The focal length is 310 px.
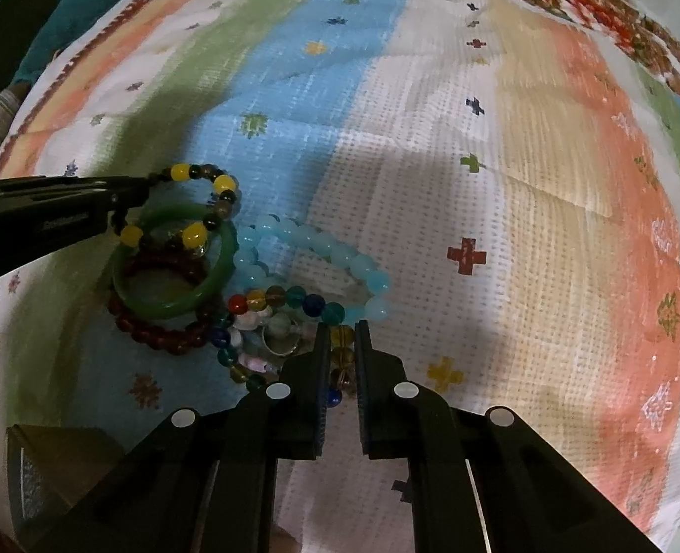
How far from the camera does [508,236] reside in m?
0.144

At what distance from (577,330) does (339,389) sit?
130 millimetres

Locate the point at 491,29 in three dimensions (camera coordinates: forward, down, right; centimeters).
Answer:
(21.7, -26.2, 16.2)

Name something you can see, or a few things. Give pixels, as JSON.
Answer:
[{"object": "pale blue bead bracelet", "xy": [318, 247]}, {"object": "dark red bead bracelet", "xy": [164, 332]}, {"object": "small silver ring", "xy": [277, 338]}, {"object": "box", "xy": [44, 471]}, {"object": "green bangle", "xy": [173, 277]}, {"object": "multicoloured bead bracelet", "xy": [293, 300]}]

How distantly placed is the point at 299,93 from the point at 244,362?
17.5 cm

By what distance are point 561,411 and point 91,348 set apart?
0.266m

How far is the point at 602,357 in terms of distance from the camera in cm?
12.2

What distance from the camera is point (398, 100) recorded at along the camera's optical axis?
0.177m

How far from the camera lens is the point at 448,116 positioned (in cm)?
17.1

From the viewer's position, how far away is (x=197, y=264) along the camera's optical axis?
152 millimetres

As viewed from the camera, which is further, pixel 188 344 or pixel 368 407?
pixel 188 344

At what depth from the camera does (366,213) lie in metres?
0.153

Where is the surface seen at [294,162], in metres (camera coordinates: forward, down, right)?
(0.167, -0.065, -0.027)

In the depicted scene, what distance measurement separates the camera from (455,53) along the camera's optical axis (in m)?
0.199

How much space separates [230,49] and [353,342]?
0.923 ft

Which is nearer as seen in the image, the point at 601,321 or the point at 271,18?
the point at 601,321

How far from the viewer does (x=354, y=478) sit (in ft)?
0.377

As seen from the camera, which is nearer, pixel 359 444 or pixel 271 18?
pixel 359 444
